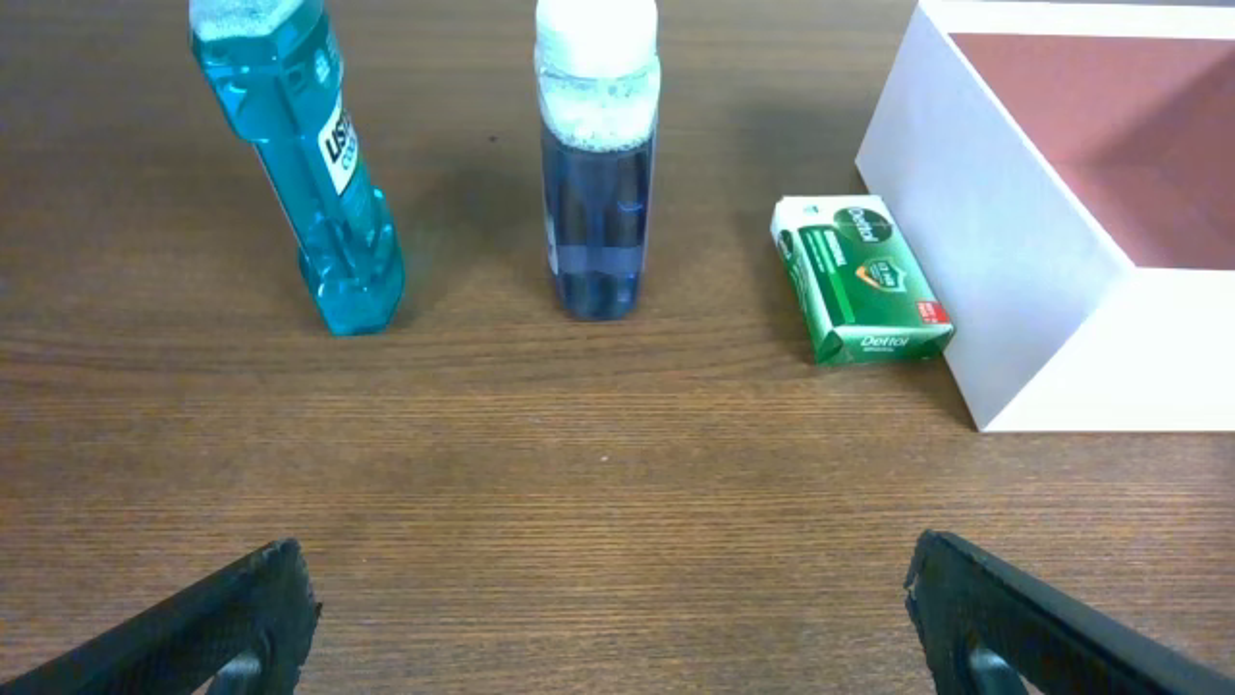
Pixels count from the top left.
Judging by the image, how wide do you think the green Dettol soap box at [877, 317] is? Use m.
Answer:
0.056
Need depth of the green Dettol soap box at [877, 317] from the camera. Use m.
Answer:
0.263
